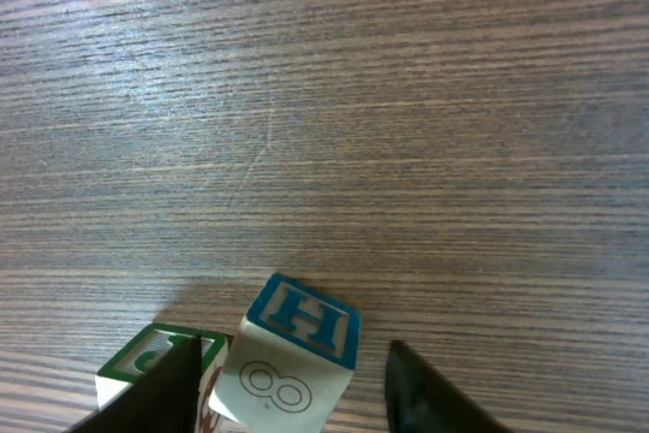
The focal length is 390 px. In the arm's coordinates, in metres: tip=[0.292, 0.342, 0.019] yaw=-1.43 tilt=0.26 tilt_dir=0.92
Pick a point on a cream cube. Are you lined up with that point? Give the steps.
Cream cube: at (290, 365)
Going straight down, the gripper lands at: (293, 353)
Error right in the image ≈ 0.000 m
Error up in the image ≈ -0.003 m
Image right, in the arm's axes = (cos(yaw), sin(yaw)) = (cos(-1.43), sin(-1.43)) = (0.140, -0.990)
Image up, in the arm's axes = (-sin(yaw), cos(yaw)) = (0.990, 0.140)
Move = error right × image right + error up × image up = 0.000 × (0.140, -0.990) + (-0.003) × (0.990, 0.140) = (-0.003, 0.000) m
Target = tip + move = (0.292, 0.342) + (-0.003, 0.000) = (0.289, 0.342) m
Distance to move = √((-0.003)² + 0.000²) = 0.003 m
Lined up (within 0.02 m)? 0.003 < 0.02, so yes
